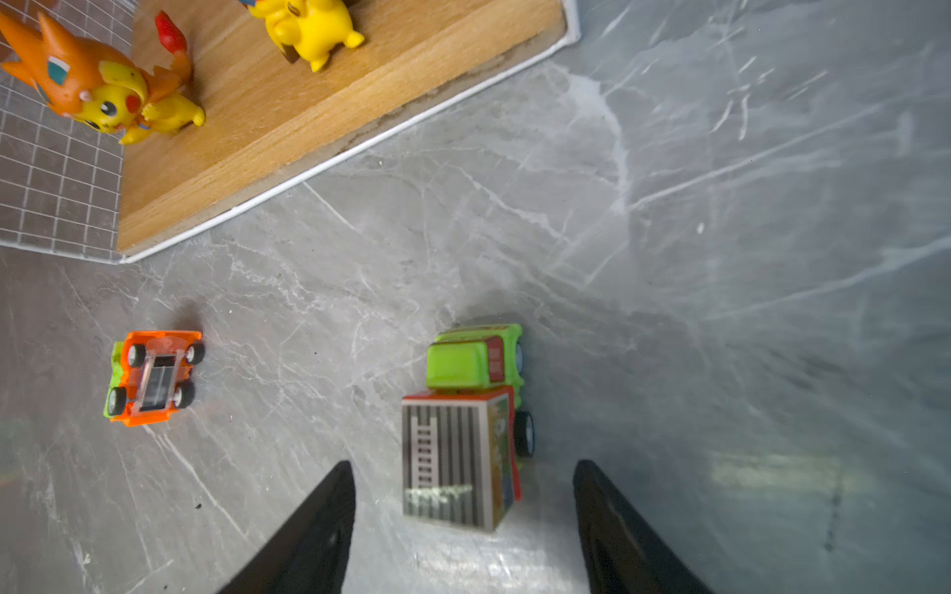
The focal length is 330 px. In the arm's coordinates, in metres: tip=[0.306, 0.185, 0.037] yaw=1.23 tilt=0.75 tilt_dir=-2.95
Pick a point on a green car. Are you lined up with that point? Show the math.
Green car: pixel (469, 426)
Going straight down, the gripper lands at: (460, 477)
Offset right in the image ≈ 0.007 m
Offset up in the image ≈ 0.016 m
Image right, in the arm's axes = (cos(yaw), sin(yaw)) = (cos(1.23), sin(1.23)) = (0.334, 0.942)
Image up, in the arm's axes = (-sin(yaw), cos(yaw)) = (-0.942, 0.334)
Move = offset right * image right + offset up * image up = 0.007 * (0.334, 0.942) + 0.016 * (-0.942, 0.334) = (-0.013, 0.012) m
Target = tip + move = (0.306, 0.185) + (-0.013, 0.012) = (0.293, 0.197) m
Distance to move = sqrt((-0.013)^2 + 0.012^2) = 0.018 m
Lined up (within 0.02 m)? 0.018 < 0.02, so yes
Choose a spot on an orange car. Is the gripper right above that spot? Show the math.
Orange car: pixel (154, 377)
Going straight down, the gripper lands at: (460, 477)
Offset right in the image ≈ -0.176 m
Offset up in the image ≈ 0.019 m
Image right, in the arm's axes = (cos(yaw), sin(yaw)) = (cos(1.23), sin(1.23)) = (0.334, 0.942)
Image up, in the arm's axes = (-sin(yaw), cos(yaw)) = (-0.942, 0.334)
Move = offset right * image right + offset up * image up = -0.176 * (0.334, 0.942) + 0.019 * (-0.942, 0.334) = (-0.077, -0.159) m
Target = tip + move = (0.306, 0.185) + (-0.077, -0.159) = (0.229, 0.026) m
Distance to move = sqrt((-0.077)^2 + (-0.159)^2) = 0.177 m
Lined up (within 0.02 m)? 0.177 >= 0.02, so no
